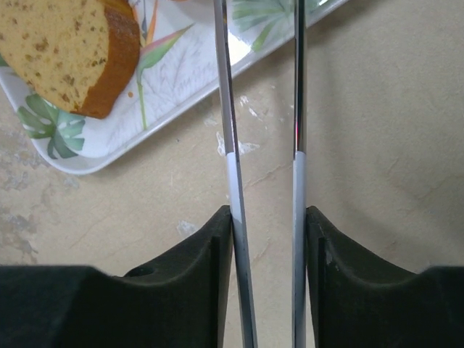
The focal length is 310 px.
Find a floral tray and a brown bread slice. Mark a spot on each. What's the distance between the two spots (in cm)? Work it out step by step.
Floral tray: at (78, 141), depth ≈ 23.8 cm
Brown bread slice: at (65, 41), depth ≈ 20.2 cm
Gap across the image ≈ 6.3 cm
Depth gap = 23.8 - 20.2 = 3.6 cm
Total distance = √(gap across the image² + depth gap²) = √(6.3² + 3.6²) = 7.3 cm
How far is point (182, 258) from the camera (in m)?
0.084
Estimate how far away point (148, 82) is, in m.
0.218
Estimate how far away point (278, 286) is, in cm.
21.7
